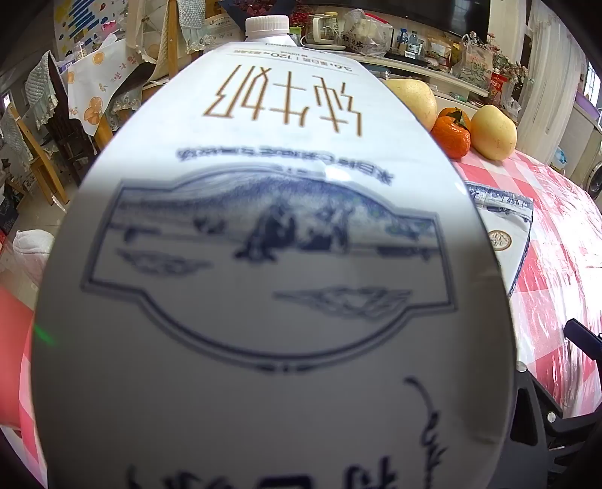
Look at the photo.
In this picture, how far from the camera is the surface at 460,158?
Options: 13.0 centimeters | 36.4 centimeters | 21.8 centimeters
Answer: 21.8 centimeters
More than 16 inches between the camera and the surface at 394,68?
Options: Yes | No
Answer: Yes
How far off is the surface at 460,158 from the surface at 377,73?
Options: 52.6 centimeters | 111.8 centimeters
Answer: 111.8 centimeters
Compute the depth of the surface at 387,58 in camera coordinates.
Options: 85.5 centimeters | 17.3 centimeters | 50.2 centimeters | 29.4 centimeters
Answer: 85.5 centimeters
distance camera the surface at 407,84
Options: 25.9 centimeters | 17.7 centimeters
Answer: 17.7 centimeters
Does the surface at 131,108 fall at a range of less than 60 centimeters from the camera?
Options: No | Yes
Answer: No
